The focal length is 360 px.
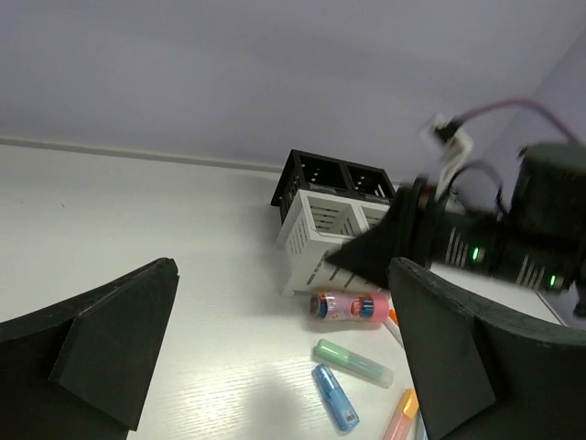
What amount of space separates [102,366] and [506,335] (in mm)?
97

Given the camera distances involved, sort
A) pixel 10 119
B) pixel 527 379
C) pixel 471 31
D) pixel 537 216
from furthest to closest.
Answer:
1. pixel 471 31
2. pixel 10 119
3. pixel 537 216
4. pixel 527 379

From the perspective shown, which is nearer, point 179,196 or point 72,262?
point 72,262

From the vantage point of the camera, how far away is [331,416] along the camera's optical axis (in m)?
0.445

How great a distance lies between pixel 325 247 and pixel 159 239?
257 millimetres

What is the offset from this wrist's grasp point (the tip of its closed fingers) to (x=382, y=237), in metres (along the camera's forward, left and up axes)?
(0.181, -0.086, 0.005)

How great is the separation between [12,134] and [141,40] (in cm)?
28.5

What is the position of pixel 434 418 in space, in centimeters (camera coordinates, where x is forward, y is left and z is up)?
(10.5, -4.1, -5.7)

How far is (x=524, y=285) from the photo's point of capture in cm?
28.6

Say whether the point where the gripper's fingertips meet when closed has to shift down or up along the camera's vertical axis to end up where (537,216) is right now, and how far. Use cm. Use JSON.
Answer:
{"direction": "up", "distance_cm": 2.2}

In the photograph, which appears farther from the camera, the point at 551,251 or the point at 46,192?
the point at 46,192

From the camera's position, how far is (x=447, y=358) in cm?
9.5

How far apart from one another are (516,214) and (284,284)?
0.364 m

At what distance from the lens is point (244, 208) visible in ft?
2.175

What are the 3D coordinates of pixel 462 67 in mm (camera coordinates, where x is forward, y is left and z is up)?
(776, -366, 345)

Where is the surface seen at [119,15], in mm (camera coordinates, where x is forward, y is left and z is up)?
(539, 268, 319)

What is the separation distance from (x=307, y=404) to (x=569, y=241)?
0.336 metres

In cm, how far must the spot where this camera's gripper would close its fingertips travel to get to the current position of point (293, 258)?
38.7

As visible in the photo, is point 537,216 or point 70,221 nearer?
point 537,216

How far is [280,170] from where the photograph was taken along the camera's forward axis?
808 mm

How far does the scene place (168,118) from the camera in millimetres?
680

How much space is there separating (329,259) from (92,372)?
29.5 cm

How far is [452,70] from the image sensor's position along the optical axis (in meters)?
0.775

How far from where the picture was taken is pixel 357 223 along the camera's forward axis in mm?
532

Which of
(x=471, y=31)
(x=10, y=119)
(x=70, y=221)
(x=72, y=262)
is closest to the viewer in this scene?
(x=72, y=262)

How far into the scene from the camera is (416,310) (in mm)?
119

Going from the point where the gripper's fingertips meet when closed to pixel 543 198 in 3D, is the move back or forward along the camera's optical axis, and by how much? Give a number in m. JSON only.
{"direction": "forward", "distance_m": 0.104}
